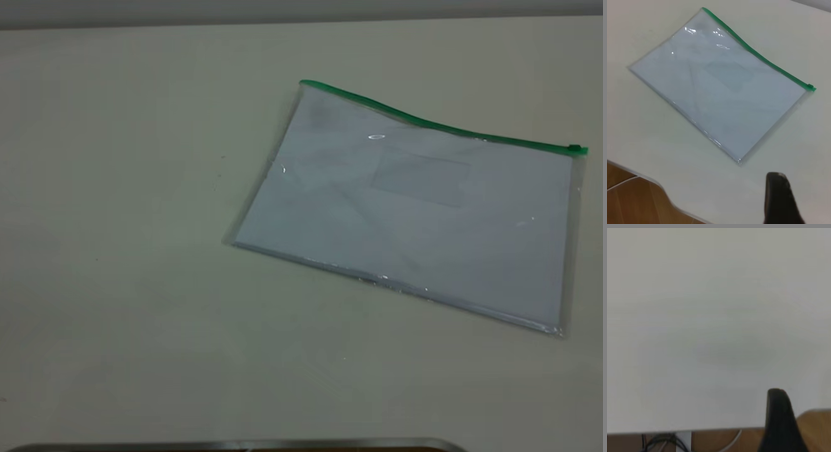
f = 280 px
I'm trying to figure out if pixel [711, 265] or pixel [731, 378] is closer to the camera. Which?
Answer: pixel [731, 378]
Say whether pixel [800, 311] is located less than 8.4 inches from the camera that shot this.
Answer: no
Is the distance from the camera to pixel [728, 270] greater than the distance to pixel [699, 416]?
Answer: yes
How far into the scene is pixel [659, 342], counting from the camera in inches?
Answer: 19.4 inches
